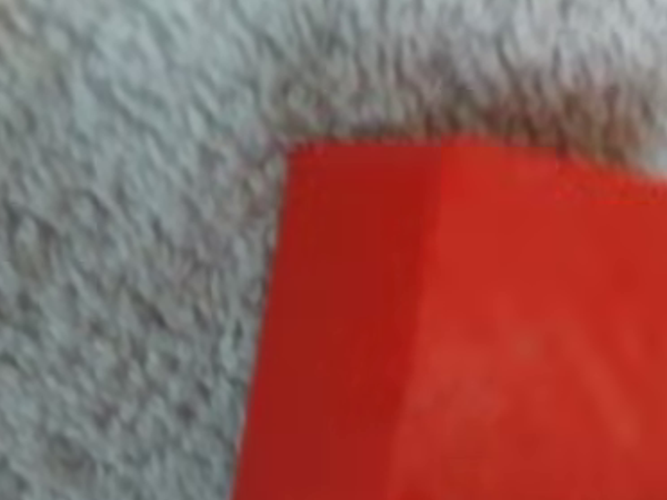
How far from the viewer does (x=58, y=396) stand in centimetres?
11.0

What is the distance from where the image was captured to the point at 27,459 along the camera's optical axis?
0.113 metres

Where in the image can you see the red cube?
[560, 434]

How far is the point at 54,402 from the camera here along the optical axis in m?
0.110

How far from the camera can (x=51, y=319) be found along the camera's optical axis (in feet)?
0.343

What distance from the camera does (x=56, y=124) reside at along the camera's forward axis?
0.094 m

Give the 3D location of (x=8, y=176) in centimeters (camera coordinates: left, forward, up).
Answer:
(2.8, 9.5, 0.6)

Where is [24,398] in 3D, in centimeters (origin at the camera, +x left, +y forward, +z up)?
(3.1, 10.9, -1.5)

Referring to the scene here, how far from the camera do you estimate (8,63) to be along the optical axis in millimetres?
90

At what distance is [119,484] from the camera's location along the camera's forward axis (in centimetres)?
11.8

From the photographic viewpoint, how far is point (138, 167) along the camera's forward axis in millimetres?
97
